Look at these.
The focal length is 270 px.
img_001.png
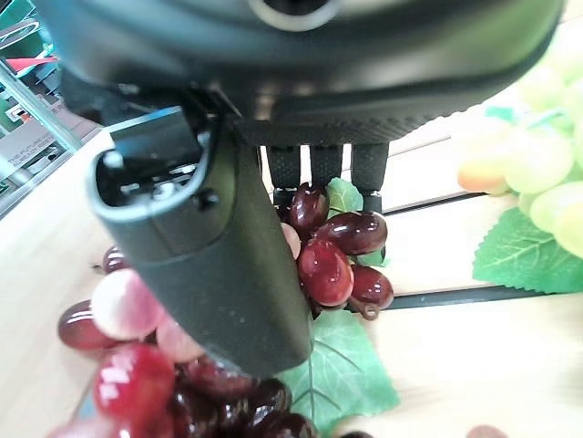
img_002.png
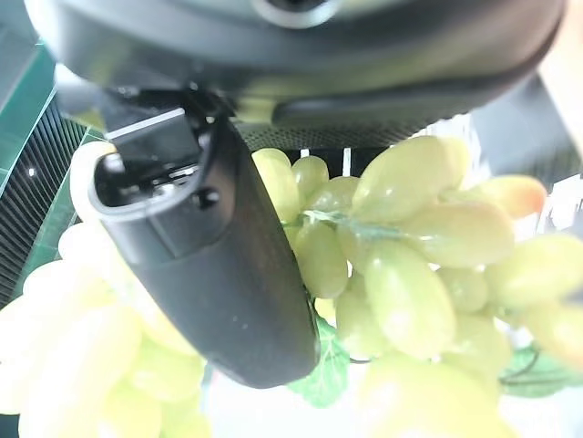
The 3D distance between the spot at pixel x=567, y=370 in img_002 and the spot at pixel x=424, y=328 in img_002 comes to 19.3 centimeters.
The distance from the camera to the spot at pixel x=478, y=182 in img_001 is 13.3 centimeters.
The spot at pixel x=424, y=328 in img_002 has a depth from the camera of 7.5 centimeters.
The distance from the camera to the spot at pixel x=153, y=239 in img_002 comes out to 5.2 centimeters.
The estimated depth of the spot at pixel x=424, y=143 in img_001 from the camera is 21.5 centimeters.
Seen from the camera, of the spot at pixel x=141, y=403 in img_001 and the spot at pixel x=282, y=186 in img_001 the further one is the spot at pixel x=282, y=186 in img_001.
